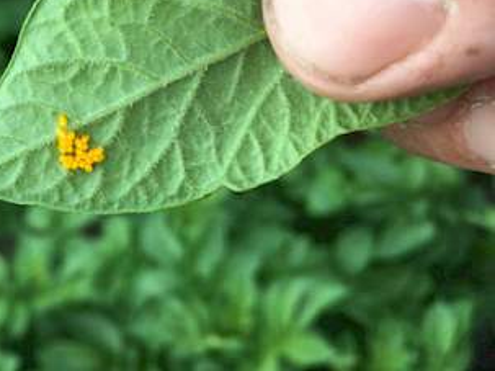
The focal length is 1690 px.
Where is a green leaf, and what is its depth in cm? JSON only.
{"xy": [404, 239], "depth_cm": 103.7}
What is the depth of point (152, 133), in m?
0.57
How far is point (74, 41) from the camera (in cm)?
56.5
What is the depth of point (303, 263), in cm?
101.9
